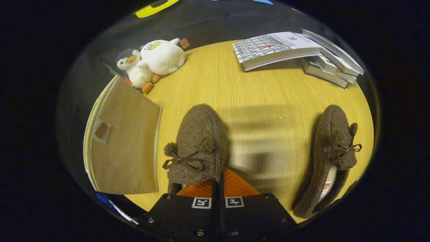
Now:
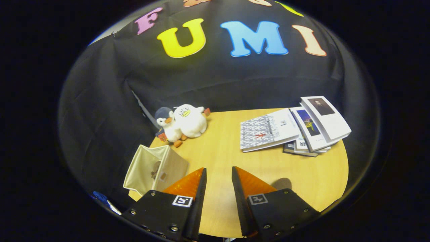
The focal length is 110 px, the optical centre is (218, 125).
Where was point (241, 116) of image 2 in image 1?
[231, 43]
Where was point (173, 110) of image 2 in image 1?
[139, 49]
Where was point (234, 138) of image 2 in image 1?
[226, 62]
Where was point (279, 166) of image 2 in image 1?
[310, 91]
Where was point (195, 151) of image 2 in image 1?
[170, 89]
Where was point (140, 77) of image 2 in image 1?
[112, 44]
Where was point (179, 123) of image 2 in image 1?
[146, 59]
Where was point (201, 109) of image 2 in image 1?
[176, 40]
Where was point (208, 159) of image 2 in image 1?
[189, 93]
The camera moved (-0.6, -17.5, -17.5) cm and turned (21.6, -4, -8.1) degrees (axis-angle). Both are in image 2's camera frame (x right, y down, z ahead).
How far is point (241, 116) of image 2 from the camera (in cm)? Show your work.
Match in image 1: (231, 43)
Lens distortion: too large to triangulate
Depth ≈ 62.0 cm
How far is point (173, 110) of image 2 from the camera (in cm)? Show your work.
Match in image 1: (139, 49)
Lens distortion: too large to triangulate
Depth ≈ 55.9 cm
